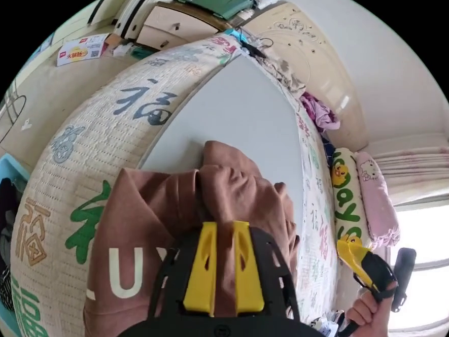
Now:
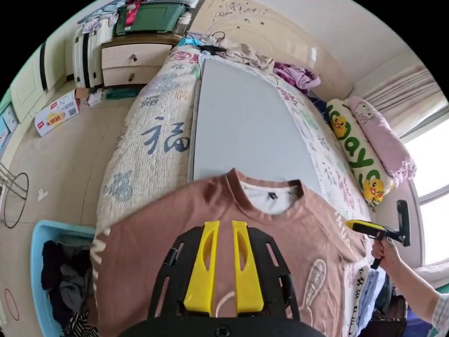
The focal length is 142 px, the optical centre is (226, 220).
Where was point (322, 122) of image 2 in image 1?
[324, 164]
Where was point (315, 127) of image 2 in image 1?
[317, 166]
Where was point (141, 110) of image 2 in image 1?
[141, 67]
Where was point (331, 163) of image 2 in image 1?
[319, 207]
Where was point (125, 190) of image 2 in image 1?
[66, 149]
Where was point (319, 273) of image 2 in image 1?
hidden
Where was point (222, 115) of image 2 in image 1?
[226, 107]
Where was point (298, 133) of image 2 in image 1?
[299, 164]
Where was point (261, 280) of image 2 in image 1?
on the gripper
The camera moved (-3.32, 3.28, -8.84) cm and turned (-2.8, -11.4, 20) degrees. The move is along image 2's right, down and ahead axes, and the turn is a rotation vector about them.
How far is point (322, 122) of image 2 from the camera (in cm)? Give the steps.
In image 1: (324, 164)
Lens distortion: too large to triangulate
Depth by eye ≈ 93.6 cm
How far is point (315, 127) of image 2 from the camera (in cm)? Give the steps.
In image 1: (317, 166)
Lens distortion: too large to triangulate
Depth by eye ≈ 77.2 cm
